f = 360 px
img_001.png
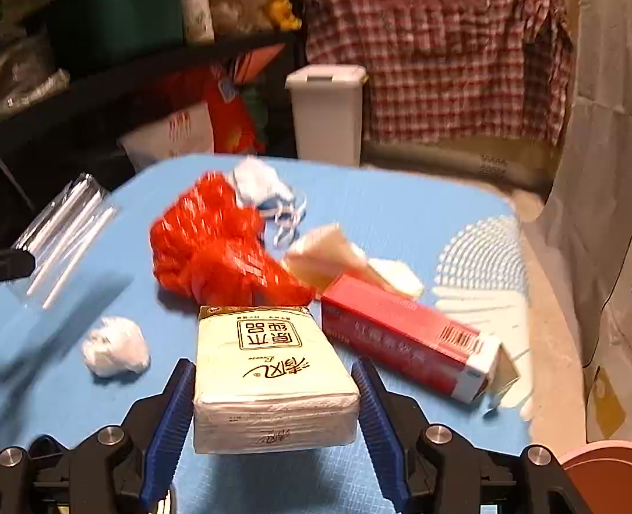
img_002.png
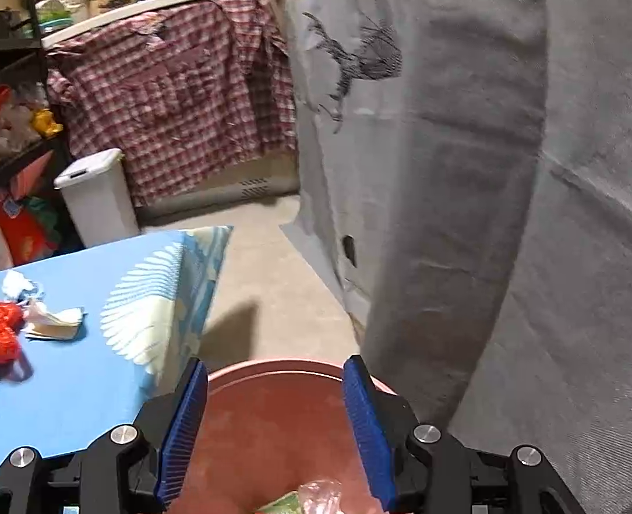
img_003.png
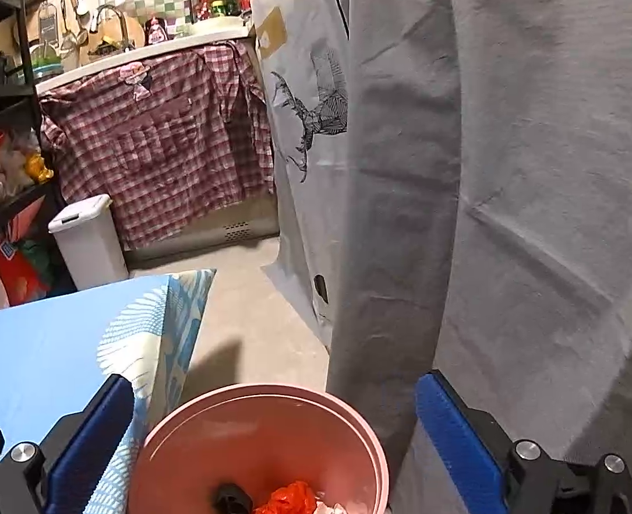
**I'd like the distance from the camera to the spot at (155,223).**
121.5 cm.

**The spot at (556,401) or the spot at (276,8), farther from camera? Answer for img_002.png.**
The spot at (276,8).

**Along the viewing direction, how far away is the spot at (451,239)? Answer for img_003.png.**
27.4 cm.

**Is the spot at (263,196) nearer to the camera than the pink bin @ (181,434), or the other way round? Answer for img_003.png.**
The pink bin @ (181,434).

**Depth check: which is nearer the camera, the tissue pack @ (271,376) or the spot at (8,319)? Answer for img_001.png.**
The tissue pack @ (271,376).

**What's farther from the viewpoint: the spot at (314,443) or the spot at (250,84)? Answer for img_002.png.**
The spot at (250,84).

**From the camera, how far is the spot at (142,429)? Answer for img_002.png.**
7.4 cm.

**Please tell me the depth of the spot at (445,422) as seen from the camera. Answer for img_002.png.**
34.1 cm.

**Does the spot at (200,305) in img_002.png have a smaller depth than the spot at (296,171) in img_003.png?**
Yes.

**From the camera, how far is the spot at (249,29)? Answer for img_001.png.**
82.7 cm.

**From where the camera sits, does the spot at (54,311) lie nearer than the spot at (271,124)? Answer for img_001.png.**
Yes.

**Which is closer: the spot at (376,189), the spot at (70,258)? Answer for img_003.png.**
The spot at (376,189).

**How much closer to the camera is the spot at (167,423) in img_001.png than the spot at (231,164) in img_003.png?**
112.1 cm.

